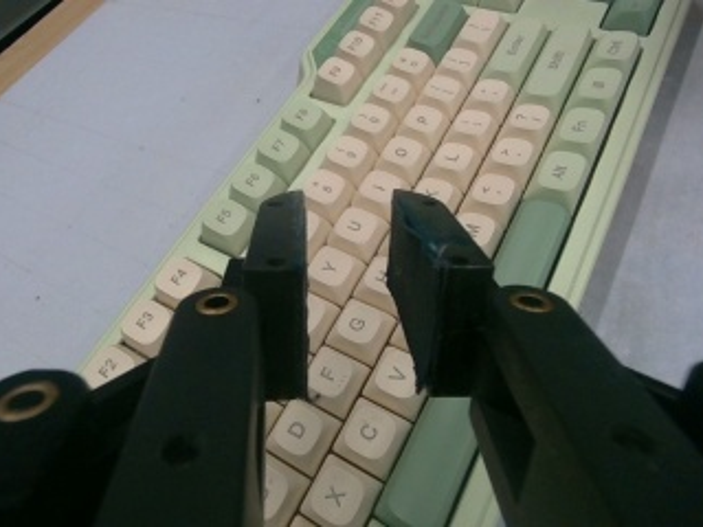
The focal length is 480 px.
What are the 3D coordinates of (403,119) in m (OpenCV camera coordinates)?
(0.021, -0.059, 0.199)

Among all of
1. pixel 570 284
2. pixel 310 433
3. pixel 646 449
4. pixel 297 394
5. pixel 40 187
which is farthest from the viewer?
pixel 40 187

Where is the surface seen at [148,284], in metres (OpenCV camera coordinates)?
(-0.074, 0.008, 0.169)

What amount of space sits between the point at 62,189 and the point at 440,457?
0.810ft

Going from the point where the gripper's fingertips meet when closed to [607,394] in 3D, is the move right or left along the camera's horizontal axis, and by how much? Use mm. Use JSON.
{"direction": "right", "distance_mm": 34}

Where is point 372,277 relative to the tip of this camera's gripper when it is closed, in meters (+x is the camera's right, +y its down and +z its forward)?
(0.009, 0.009, 0.053)

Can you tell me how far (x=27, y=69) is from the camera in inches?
14.15

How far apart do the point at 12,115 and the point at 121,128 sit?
98 millimetres

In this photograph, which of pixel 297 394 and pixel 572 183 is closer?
pixel 297 394

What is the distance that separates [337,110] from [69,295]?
153mm

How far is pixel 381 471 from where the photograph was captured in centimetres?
13.2

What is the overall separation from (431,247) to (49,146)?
0.291 metres

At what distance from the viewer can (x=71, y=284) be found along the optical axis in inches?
8.77

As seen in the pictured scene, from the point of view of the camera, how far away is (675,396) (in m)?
0.073

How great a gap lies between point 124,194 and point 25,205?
0.064 meters

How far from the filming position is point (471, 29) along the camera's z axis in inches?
8.57

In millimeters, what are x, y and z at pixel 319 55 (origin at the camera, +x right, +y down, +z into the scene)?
(-16, -100, 229)

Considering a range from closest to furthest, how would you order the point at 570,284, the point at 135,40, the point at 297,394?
the point at 297,394, the point at 570,284, the point at 135,40

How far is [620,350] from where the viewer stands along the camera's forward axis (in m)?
0.166

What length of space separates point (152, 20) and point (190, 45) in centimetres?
5.5

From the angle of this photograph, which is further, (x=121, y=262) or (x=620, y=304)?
(x=121, y=262)

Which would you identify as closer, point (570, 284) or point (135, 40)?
point (570, 284)

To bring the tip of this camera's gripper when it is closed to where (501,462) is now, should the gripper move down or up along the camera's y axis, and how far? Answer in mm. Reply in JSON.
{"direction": "down", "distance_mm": 35}

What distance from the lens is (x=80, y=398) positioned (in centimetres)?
5.8

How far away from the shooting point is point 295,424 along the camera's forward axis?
0.459 feet

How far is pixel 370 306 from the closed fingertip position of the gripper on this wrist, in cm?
5.2

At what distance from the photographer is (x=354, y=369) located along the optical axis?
147 mm
